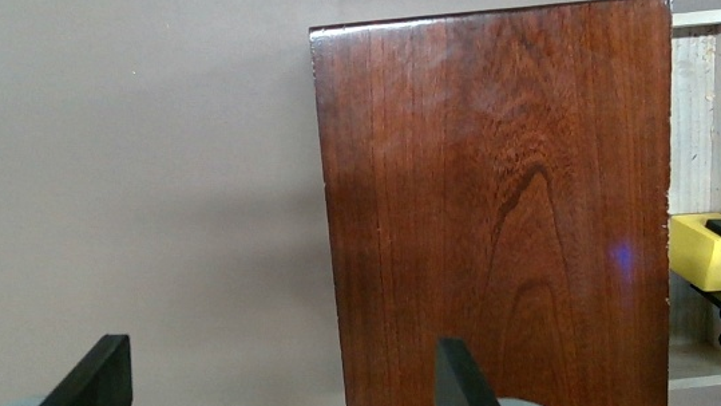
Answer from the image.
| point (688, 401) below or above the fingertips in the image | Below. |
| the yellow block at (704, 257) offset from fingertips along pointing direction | 263 millimetres. |
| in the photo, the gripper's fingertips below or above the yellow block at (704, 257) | Below. |
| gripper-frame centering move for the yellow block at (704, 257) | Right: 334 millimetres; down: 49 millimetres. |
